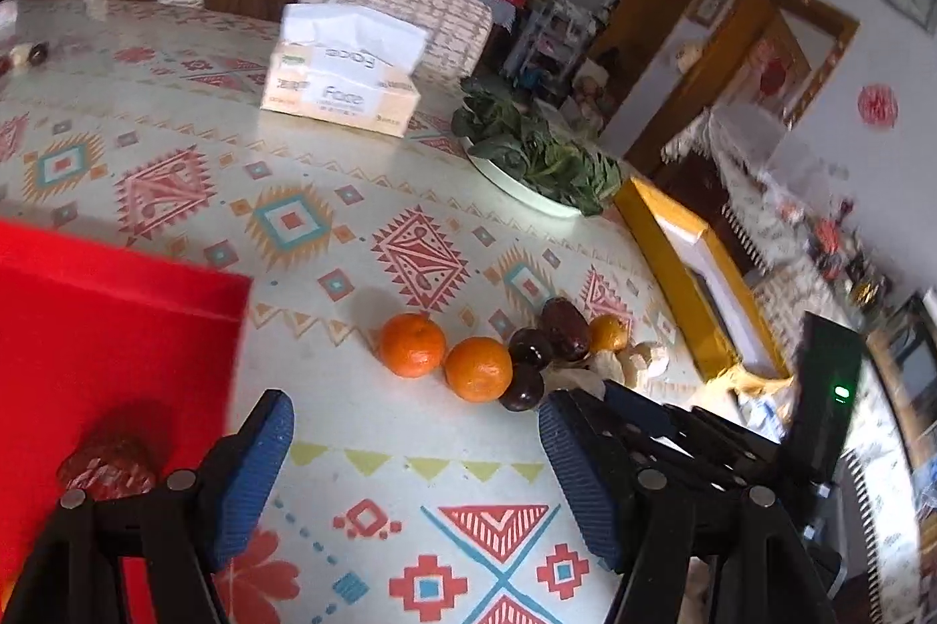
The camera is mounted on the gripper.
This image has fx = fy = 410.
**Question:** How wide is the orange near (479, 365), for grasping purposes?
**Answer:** 3.5 cm

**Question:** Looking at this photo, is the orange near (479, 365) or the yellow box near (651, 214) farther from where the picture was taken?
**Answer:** The yellow box

